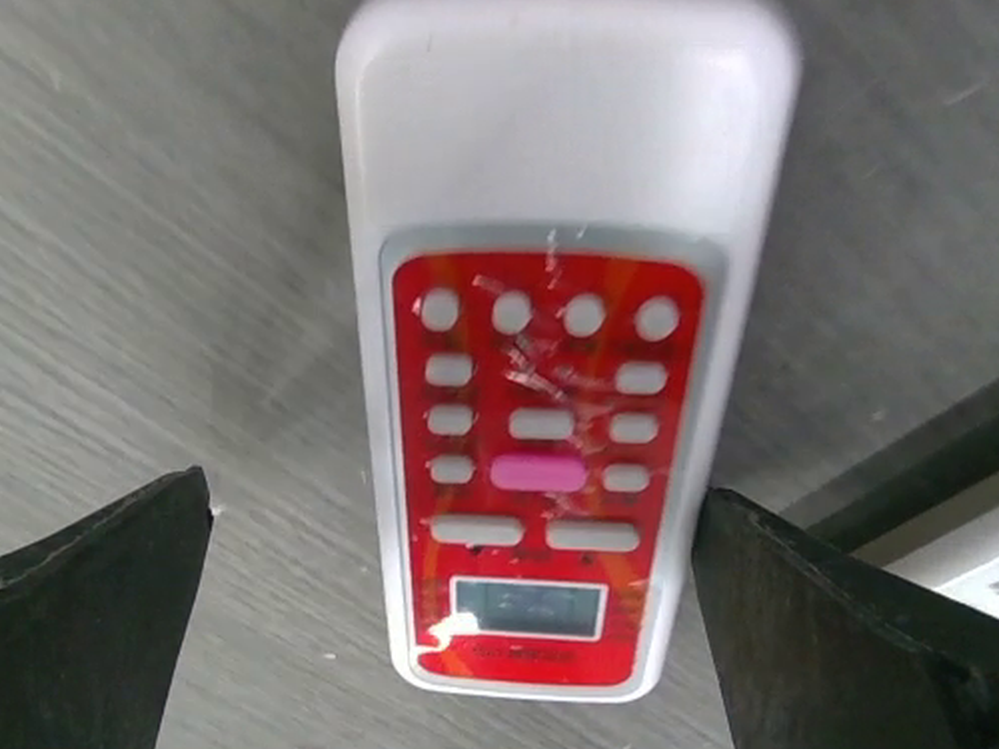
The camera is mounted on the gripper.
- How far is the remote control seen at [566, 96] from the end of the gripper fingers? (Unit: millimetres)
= 73
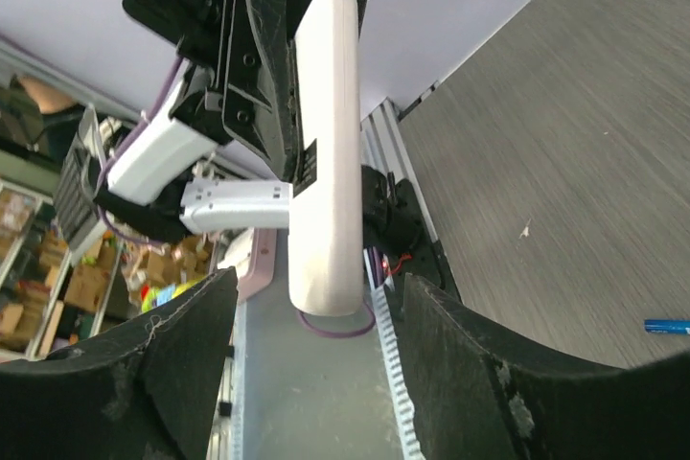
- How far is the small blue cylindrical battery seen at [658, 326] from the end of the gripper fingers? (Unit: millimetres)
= 325
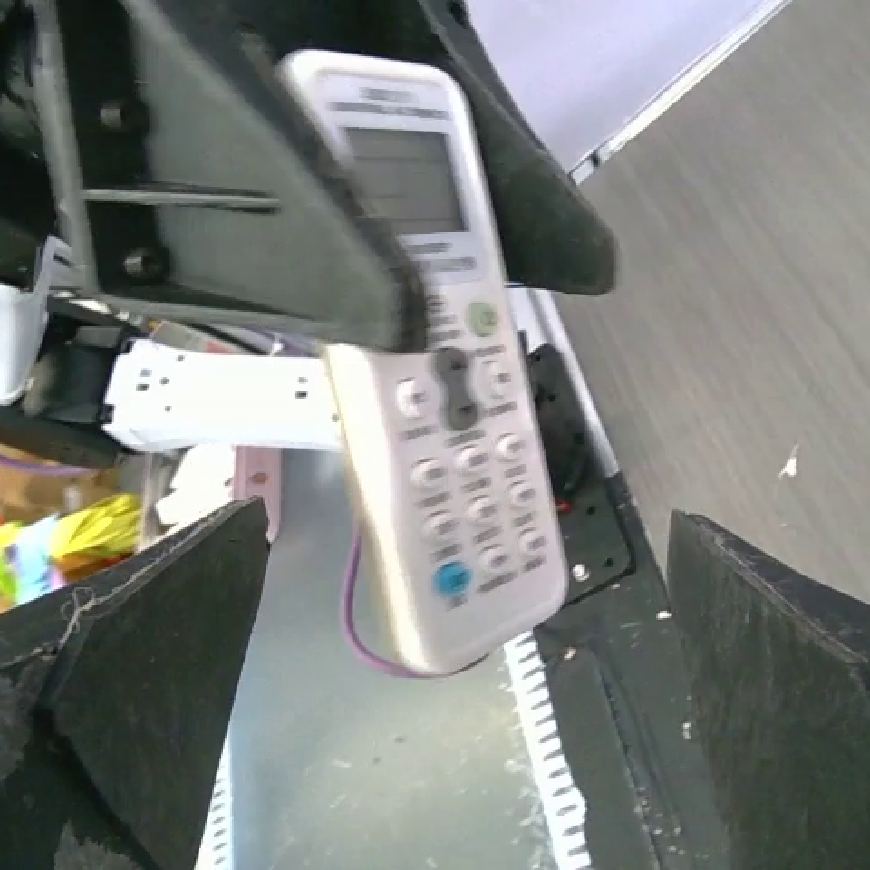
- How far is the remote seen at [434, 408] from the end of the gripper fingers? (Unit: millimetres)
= 26
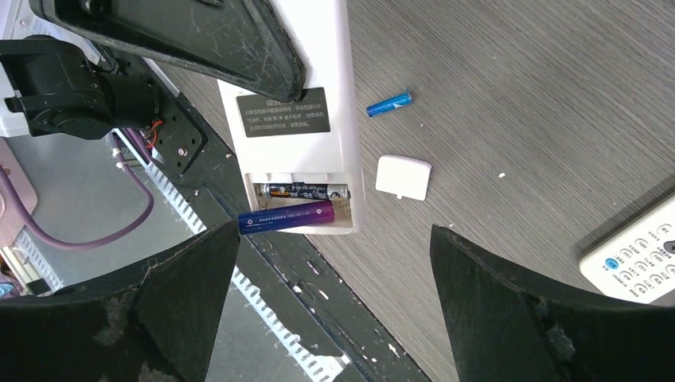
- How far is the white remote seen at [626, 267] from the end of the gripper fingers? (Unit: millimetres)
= 236
